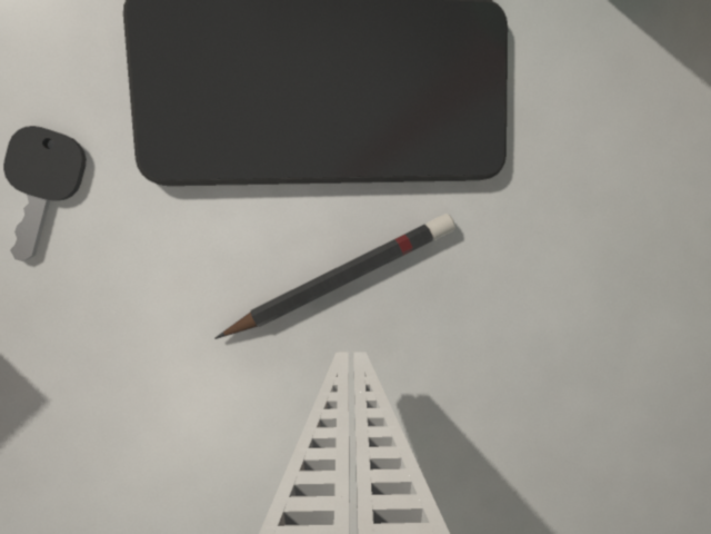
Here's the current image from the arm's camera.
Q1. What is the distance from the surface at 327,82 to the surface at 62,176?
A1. 4.2 inches.

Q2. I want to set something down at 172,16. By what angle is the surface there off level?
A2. 0°.

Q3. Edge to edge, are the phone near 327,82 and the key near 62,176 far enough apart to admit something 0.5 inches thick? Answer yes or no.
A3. Yes.

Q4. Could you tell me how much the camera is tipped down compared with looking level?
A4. 80°.

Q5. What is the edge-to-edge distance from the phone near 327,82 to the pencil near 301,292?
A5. 0.5 inches.

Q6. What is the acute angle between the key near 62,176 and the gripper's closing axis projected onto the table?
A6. 72°.

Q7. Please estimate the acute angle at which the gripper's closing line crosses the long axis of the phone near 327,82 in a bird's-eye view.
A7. 1°.

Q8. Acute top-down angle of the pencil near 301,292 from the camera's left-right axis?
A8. 26°.

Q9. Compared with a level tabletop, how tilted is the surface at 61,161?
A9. 0°.

